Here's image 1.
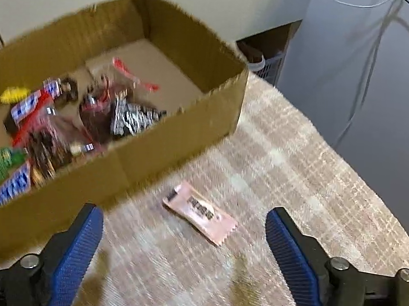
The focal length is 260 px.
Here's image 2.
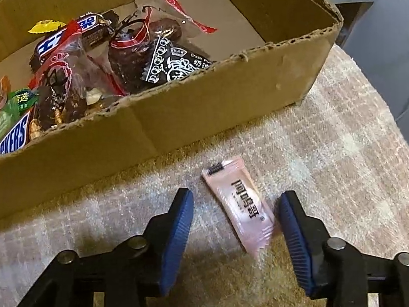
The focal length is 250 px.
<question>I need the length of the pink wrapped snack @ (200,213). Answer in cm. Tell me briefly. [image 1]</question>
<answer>Estimated 4.9cm.</answer>
